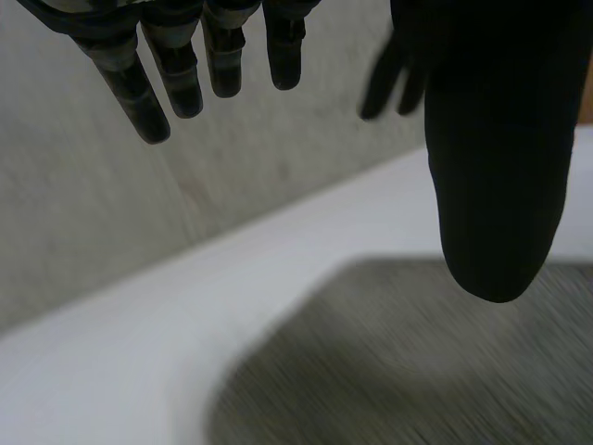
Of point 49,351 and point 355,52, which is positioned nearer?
point 49,351

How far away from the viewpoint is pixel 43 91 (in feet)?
1.752

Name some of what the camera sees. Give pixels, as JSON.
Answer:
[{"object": "towel", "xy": [417, 372]}]

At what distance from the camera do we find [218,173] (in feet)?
2.204

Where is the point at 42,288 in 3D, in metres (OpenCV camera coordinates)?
(-0.402, 0.100, 0.567)

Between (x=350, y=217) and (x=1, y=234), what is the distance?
52.0 cm

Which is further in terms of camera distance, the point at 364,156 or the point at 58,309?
the point at 364,156

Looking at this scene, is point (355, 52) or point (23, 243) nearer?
point (23, 243)

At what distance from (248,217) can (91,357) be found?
0.375m

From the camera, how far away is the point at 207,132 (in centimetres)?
65.2

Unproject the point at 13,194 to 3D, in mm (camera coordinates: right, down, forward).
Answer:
(-421, -47, 534)

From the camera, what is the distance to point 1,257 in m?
0.538

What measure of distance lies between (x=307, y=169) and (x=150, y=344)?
0.476m

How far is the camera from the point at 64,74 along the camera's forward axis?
0.543m

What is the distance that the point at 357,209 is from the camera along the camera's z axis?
576mm

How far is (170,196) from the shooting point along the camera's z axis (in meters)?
0.638

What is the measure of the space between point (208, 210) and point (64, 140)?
0.822 feet

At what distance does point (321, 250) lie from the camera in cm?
47.0
